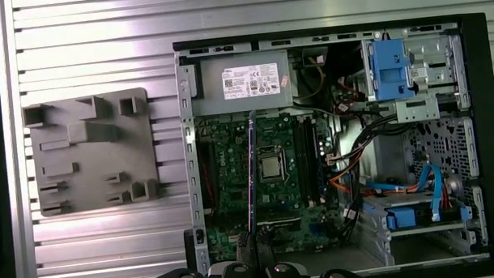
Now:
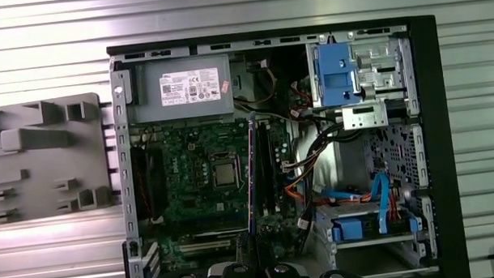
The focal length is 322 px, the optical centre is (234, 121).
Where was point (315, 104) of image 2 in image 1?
[370, 98]
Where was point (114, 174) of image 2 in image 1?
[162, 167]
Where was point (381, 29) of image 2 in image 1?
[432, 26]
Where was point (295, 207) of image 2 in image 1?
[338, 199]
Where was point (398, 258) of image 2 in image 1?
[442, 247]
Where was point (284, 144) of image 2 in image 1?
[328, 138]
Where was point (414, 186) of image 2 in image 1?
[461, 176]
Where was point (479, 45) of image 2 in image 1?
out of view
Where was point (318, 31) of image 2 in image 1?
[374, 28]
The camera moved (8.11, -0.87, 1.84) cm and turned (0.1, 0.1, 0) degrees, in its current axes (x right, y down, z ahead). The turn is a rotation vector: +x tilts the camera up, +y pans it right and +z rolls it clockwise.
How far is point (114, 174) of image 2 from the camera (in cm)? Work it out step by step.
Same point in image 1: (162, 167)
Lens distortion: small
Corrected for the turn = (162, 167) rotated by (-0.1, -0.1, 0) degrees = (161, 168)
Disparity in x = 161 - 114 = 47 px
Pixels from centre = 161 - 234 = -73 px
Depth = (focal length · move right - pixels from centre · move ahead) / disparity = (322 · 8.11 - (-73) · 1.84) / 47 = (2611.42 - (-134.32)) / 47 = 2745.74 / 47 = 58.4 cm
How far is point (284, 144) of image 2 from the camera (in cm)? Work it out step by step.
Same point in image 1: (328, 138)
Lens distortion: small
Corrected for the turn = (328, 138) rotated by (-0.1, -0.1, 0) degrees = (327, 139)
Disparity in x = 327 - 284 = 43 px
Pixels from centre = 327 - 234 = 93 px
Depth = (focal length · move right - pixels from centre · move ahead) / disparity = (322 · 8.11 - 93 · 1.84) / 43 = (2611.42 - 171.12) / 43 = 2440.3 / 43 = 56.8 cm
